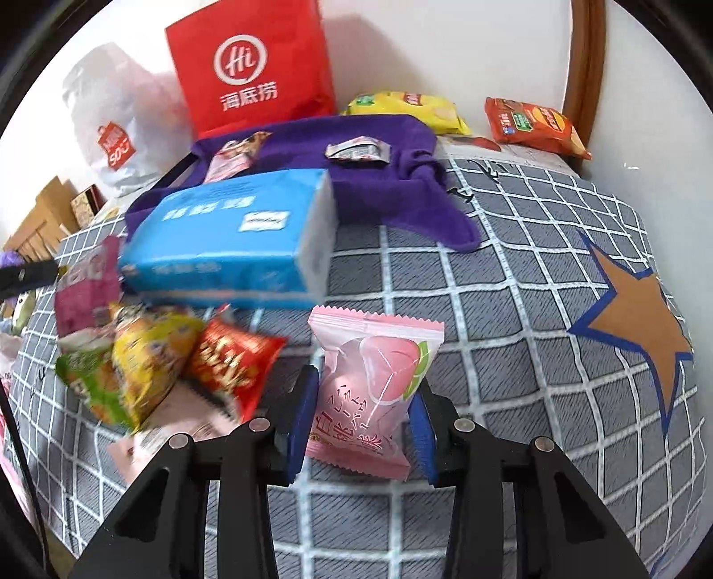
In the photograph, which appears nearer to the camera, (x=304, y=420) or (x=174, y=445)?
(x=174, y=445)

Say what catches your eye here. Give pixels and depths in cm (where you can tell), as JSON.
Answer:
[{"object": "pink peach snack packet", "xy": [379, 352], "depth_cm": 10.7}, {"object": "purple cloth", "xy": [387, 186], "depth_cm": 18.6}, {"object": "red bag", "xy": [253, 66]}, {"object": "grey checked bedcover", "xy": [512, 312], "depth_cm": 15.5}, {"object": "blue tissue pack", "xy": [232, 241], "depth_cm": 13.3}, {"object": "white bag", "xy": [116, 129]}]

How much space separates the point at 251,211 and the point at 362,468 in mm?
144

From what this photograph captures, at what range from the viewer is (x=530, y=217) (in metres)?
0.21

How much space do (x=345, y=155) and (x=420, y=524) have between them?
0.30 metres

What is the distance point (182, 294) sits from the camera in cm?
16.4

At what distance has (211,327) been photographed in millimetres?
144

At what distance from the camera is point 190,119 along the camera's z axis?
0.33 meters

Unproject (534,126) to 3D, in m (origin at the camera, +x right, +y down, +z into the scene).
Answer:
(0.278, -0.284, 0.307)

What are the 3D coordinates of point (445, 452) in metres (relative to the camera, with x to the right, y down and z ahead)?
(0.024, 0.043, 0.069)

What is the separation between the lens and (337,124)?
0.31 metres

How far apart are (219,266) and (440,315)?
13.1 centimetres

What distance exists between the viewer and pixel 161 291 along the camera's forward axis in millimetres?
163

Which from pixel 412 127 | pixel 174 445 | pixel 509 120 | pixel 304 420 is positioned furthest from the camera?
pixel 509 120

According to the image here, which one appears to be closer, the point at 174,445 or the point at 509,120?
the point at 174,445

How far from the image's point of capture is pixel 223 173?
244 mm

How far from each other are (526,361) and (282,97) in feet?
1.38

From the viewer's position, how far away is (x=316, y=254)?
0.15 m
